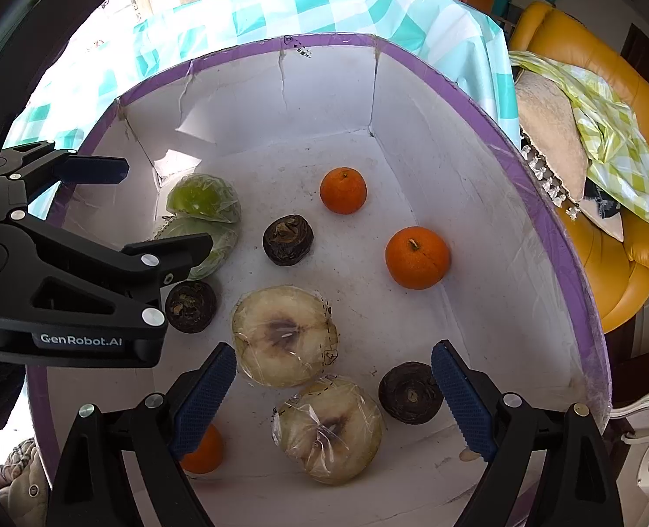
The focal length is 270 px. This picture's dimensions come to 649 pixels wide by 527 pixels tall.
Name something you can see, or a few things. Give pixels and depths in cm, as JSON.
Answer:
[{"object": "box", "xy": [486, 115], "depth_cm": 11.1}]

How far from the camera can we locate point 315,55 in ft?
0.613

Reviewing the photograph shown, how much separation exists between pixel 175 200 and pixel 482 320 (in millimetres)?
226

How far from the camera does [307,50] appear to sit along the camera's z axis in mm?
182

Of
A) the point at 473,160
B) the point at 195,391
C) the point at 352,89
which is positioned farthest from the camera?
the point at 352,89

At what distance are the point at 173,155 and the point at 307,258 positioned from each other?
18.4cm

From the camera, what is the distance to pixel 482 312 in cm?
14.5

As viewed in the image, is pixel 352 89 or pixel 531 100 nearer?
pixel 352 89

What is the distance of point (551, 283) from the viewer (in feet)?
0.286

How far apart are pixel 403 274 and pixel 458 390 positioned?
0.100 metres

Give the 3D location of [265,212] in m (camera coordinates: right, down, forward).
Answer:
(-0.050, -0.044, 0.224)

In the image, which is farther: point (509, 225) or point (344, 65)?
point (344, 65)

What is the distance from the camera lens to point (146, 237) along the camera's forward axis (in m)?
0.212

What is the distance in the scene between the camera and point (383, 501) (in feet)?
0.303

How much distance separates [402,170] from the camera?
0.736ft

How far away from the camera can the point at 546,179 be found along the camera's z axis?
18.97 inches

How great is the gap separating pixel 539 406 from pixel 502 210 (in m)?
0.106

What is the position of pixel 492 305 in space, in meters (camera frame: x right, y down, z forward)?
(0.098, 0.024, 0.135)
